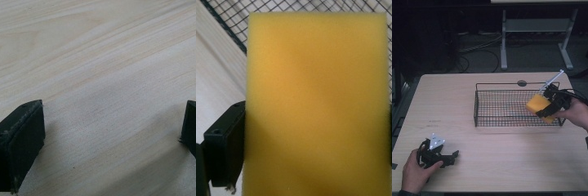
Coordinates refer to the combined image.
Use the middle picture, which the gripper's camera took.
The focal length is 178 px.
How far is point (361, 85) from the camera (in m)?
0.079
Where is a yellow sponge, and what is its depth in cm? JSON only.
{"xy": [318, 101], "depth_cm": 7.8}
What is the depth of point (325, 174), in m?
0.076
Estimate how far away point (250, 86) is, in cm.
8.0
